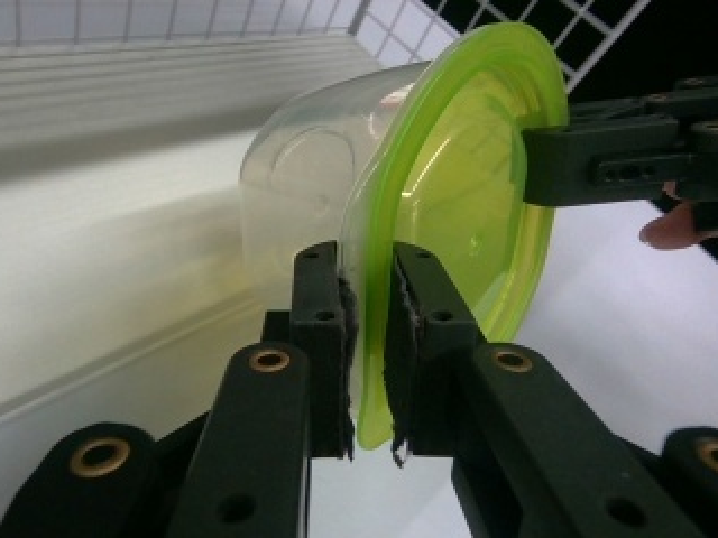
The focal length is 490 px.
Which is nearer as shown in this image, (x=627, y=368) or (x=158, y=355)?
(x=158, y=355)

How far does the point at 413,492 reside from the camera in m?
0.186

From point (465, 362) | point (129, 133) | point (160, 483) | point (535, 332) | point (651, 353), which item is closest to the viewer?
point (160, 483)

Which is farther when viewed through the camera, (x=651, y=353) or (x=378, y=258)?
(x=651, y=353)

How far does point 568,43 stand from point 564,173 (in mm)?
189

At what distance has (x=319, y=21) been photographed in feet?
1.116

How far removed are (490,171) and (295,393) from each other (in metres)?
0.110

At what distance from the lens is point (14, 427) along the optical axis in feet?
0.442

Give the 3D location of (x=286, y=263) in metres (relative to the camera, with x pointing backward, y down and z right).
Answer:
(-0.167, -0.002, -0.025)

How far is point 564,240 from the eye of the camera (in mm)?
354

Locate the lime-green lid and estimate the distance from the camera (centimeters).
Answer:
(458,191), 14.5 centimeters

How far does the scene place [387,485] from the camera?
18.2cm

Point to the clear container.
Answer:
[313, 178]

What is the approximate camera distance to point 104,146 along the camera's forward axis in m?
0.193

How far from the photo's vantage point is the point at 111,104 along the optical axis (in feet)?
0.685

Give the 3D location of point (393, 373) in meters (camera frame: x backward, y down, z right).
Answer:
(-0.093, 0.020, 0.006)

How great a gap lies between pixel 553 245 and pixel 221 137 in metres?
0.234

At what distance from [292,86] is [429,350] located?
0.803 feet

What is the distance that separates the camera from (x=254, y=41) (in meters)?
0.295
